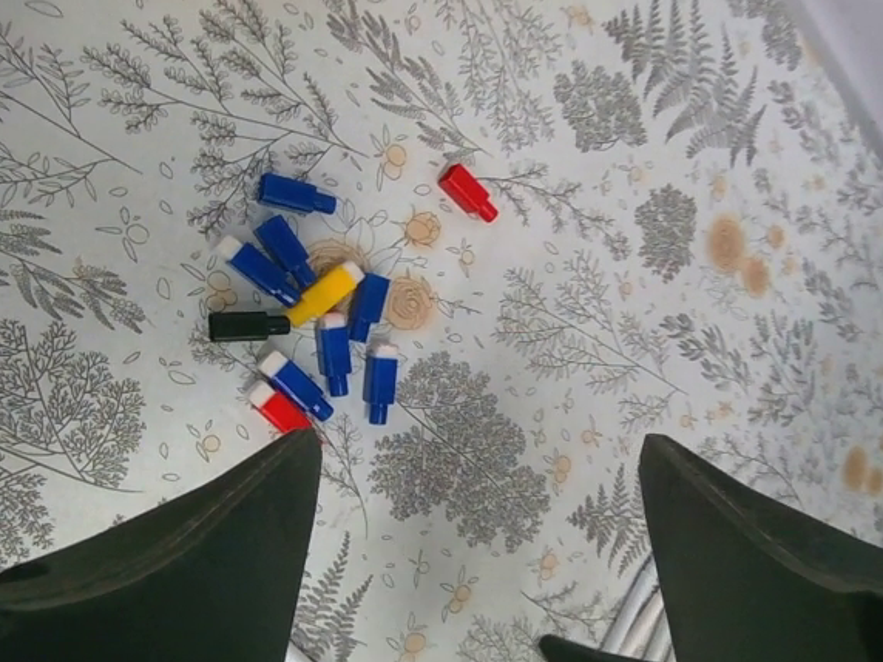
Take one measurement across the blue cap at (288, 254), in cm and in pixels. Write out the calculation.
Actual span ≈ 3.3 cm
Opposite edges: (267, 222), (309, 285)
Apparent span = √((309 − 267)² + (285 − 222)²) = 76 px
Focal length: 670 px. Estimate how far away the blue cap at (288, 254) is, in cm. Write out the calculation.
Distance = focal length × actual span ÷ apparent span = 670 × 3.3 ÷ 76 = 29.1 cm
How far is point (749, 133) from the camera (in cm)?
47.7
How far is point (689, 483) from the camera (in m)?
0.114
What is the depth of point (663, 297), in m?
0.442
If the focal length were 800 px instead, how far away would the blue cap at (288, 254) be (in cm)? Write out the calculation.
Distance = focal length × actual span ÷ apparent span = 800 × 3.3 ÷ 76 = 34.7 cm
